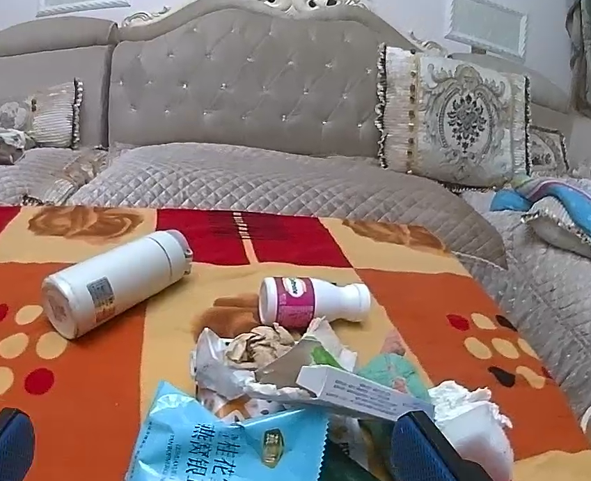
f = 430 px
### Looking at this photo, what's the depth of the spot at (539, 310)? Reply in plain English.
The depth is 3.7 feet.

### Looking at this photo, what's the depth of the spot at (381, 43)? Reply in plain English.
The depth is 5.4 feet.

### Looking at this photo, what's the depth of the spot at (266, 70)? Reply in plain English.
The depth is 5.3 feet.

### Looking at this photo, what's the depth of the spot at (259, 92)? Reply in plain English.
The depth is 5.4 feet.

### Looking at this photo, what's the depth of the spot at (266, 209)? Reply in plain English.
The depth is 4.0 feet.

### Looking at this photo, what's the depth of the spot at (454, 66)? Reply in plain English.
The depth is 5.1 feet.

### Report the depth value at the spot at (222, 174). Reply in plain English.
The spot at (222, 174) sits about 4.2 feet away.

